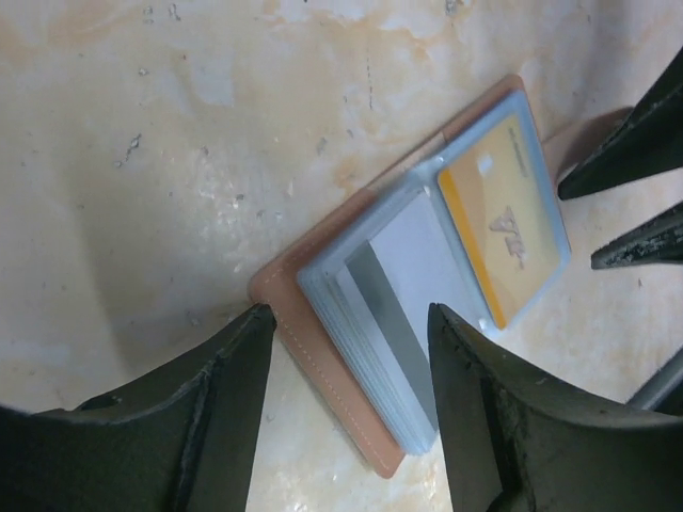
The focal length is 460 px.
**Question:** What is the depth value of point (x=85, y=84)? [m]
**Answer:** 0.118

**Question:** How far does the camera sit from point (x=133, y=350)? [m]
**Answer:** 0.132

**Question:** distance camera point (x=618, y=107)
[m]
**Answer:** 0.275

